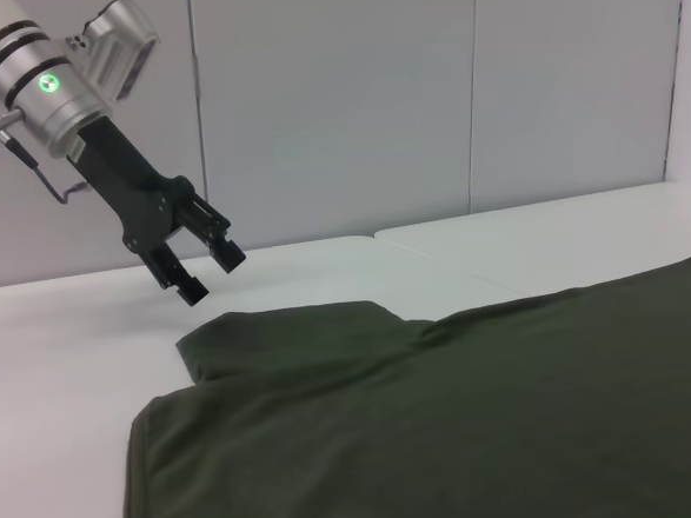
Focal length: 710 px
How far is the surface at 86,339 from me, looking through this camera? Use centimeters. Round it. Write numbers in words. Sixty centimetres.
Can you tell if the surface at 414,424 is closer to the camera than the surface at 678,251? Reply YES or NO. YES.
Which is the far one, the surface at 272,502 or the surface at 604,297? The surface at 604,297.
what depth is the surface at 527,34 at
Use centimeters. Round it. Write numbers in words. One hundred centimetres.
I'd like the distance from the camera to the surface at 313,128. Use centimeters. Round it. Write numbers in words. Eighty-eight centimetres.
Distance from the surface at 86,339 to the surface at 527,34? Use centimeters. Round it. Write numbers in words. Seventy-two centimetres.
